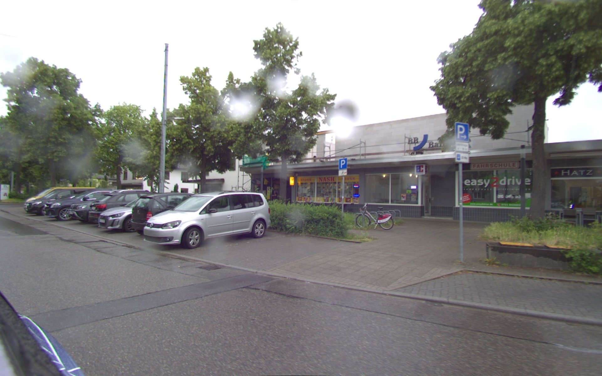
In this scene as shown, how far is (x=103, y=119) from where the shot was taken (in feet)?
101

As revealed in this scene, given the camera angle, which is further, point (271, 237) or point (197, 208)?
point (271, 237)

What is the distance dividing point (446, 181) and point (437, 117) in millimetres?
4189

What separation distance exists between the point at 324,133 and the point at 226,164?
8.61 metres

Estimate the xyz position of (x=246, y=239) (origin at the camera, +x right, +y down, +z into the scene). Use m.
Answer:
(-1.75, 1.80, 10.96)

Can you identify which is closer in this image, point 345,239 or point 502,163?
point 345,239

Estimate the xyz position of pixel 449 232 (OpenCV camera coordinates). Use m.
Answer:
(6.35, 1.83, 12.96)

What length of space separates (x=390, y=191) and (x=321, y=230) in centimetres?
1110

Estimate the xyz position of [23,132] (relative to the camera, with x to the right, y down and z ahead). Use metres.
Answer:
(-24.17, -4.70, 27.77)

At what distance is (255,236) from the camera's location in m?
11.2

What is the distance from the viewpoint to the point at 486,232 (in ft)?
39.4

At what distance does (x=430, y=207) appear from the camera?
20792 millimetres

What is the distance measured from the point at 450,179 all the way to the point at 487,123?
26.3 feet

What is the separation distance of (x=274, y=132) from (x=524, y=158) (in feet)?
39.8

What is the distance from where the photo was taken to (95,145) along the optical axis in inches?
1218

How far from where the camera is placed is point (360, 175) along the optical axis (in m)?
22.5

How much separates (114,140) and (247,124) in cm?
2425

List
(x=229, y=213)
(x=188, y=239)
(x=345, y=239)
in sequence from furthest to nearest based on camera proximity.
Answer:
1. (x=345, y=239)
2. (x=229, y=213)
3. (x=188, y=239)

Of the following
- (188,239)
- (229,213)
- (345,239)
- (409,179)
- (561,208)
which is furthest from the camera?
(409,179)

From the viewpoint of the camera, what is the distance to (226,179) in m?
38.4

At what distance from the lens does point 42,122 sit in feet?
90.4

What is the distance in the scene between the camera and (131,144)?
105 feet

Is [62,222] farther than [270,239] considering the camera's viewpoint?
Yes
